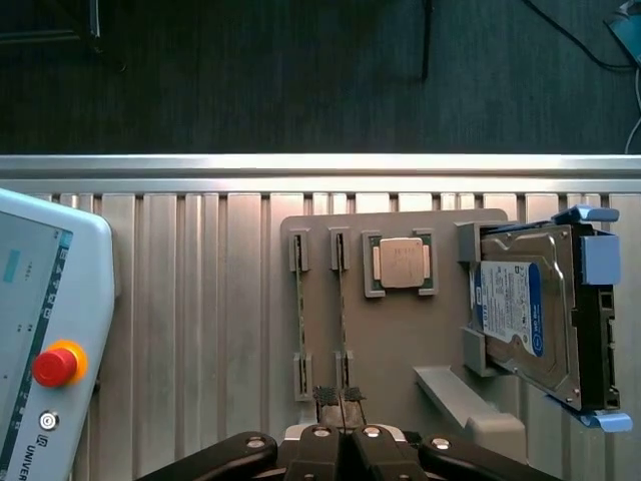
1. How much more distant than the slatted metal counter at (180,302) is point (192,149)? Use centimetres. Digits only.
85.3
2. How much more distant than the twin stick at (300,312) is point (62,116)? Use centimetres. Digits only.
88.6
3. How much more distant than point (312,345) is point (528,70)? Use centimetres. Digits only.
90.5
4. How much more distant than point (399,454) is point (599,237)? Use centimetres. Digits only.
11.2
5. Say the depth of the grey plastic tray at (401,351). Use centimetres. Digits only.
35.6
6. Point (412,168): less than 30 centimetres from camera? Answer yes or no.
No.
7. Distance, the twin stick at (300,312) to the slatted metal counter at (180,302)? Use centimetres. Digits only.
11.9
